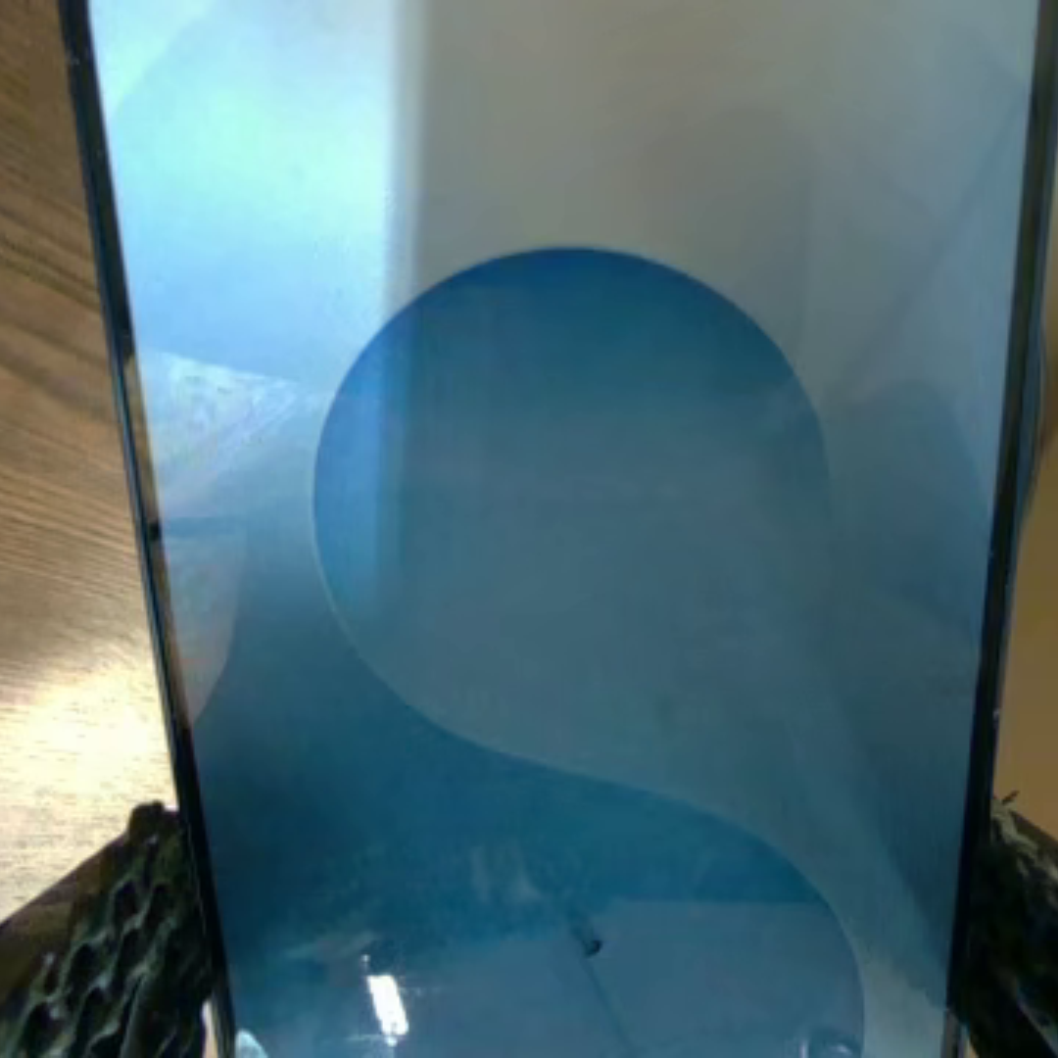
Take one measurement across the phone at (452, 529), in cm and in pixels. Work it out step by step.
Physical size ≈ 8.6 cm
Edges: (139, 529), (1015, 529)
Apparent size = 1015 − 139 = 876 px
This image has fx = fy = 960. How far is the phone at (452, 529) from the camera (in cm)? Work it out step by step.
Distance from the camera = focal length × physical size ÷ apparent size = 960 × 8.6 ÷ 876 = 9.4 cm
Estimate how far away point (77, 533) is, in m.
0.221
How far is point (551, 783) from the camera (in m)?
0.098
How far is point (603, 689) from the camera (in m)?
0.096
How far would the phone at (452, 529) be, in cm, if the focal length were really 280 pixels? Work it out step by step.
Distance from the camera = focal length × physical size ÷ apparent size = 280 × 8.6 ÷ 876 = 2.7 cm
